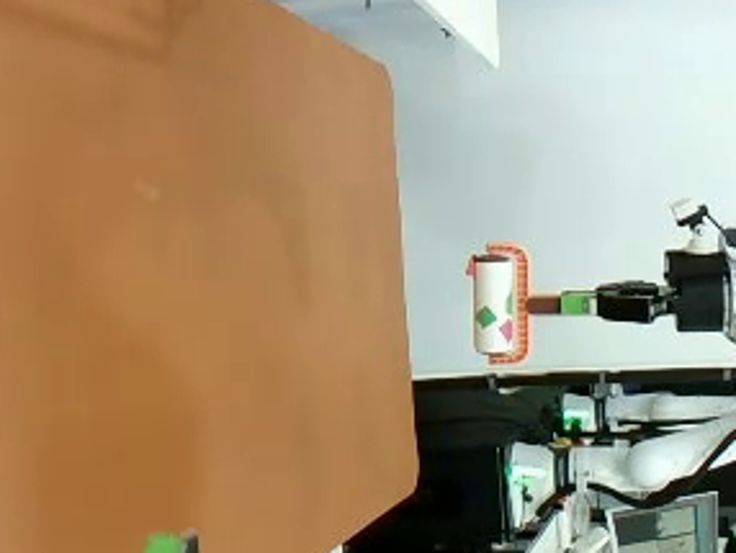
Input: depth from camera for pixel (x=515, y=502)
A) 0.70 m
B) 1.25 m
C) 2.23 m
Output: C
Input: Of pixel (x=353, y=93) and pixel (x=570, y=165), which has the smaller depth?
A) pixel (x=353, y=93)
B) pixel (x=570, y=165)
Output: A
Input: Who is nearer to the camera, pixel (x=474, y=101) or pixel (x=302, y=171)?
A) pixel (x=302, y=171)
B) pixel (x=474, y=101)
Output: A
